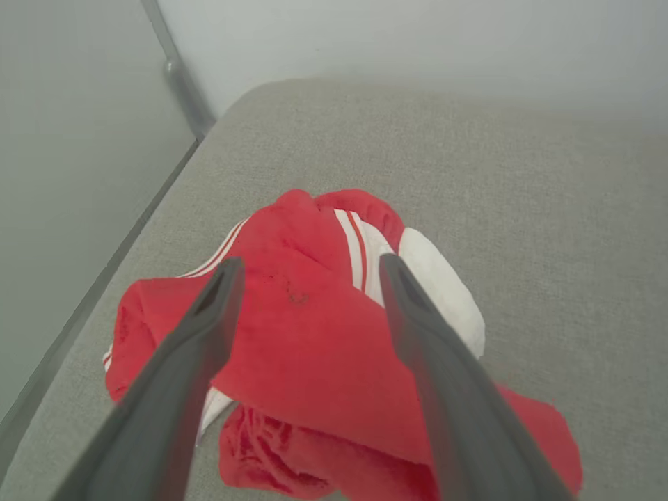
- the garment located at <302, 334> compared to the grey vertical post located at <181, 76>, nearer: The garment
